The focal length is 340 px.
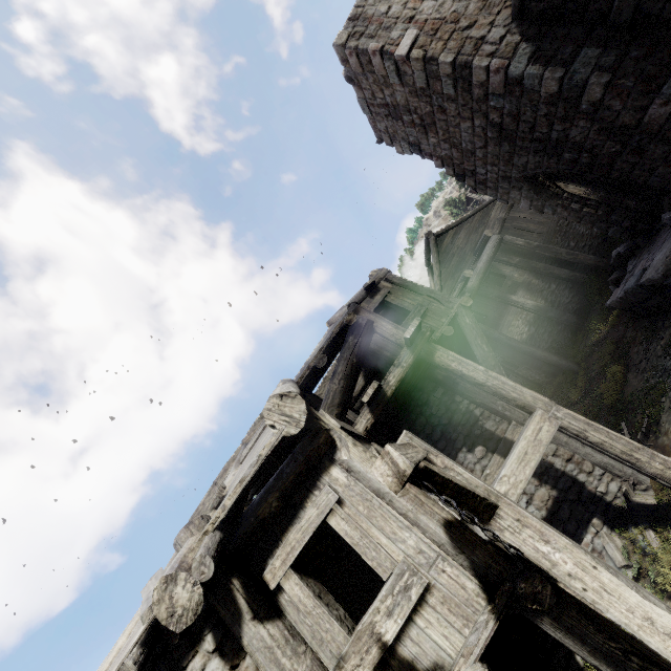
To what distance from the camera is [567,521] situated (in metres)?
7.17

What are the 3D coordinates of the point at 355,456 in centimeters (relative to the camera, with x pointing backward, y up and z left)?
(-438, -158, -27)

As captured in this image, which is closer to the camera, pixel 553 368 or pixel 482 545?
pixel 482 545

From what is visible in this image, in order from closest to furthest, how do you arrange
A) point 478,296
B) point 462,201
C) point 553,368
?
point 553,368, point 478,296, point 462,201

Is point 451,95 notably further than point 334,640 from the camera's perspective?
Yes

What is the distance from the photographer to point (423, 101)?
9.88 meters

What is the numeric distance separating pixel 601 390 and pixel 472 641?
1014cm

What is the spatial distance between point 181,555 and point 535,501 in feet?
23.8

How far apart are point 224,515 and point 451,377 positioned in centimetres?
669

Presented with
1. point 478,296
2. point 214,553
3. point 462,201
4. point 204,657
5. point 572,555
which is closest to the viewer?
point 572,555

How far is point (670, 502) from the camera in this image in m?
5.98

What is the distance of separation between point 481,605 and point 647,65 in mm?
9607

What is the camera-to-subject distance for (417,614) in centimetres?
363

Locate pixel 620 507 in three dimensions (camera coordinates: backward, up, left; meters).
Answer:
(-6.95, -3.57, -5.90)

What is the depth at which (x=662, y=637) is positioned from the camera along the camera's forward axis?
7.28 ft

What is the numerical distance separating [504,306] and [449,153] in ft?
28.3

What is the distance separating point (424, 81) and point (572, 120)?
384 cm

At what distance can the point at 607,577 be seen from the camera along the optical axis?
7.82 feet

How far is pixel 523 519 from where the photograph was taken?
8.64 ft

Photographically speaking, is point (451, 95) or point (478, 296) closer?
point (451, 95)

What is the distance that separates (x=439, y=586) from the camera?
3.67 meters

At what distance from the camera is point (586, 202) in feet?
35.1

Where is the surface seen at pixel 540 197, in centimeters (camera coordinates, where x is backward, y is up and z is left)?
(-1129, 464, -690)
